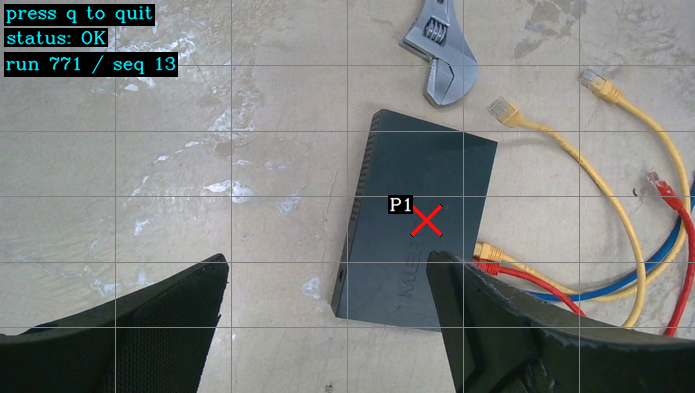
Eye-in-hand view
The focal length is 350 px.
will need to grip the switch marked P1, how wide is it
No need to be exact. ~0.10 meters.
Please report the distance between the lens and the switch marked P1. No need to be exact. ~0.27 meters.
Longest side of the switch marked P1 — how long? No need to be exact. ~0.16 meters.
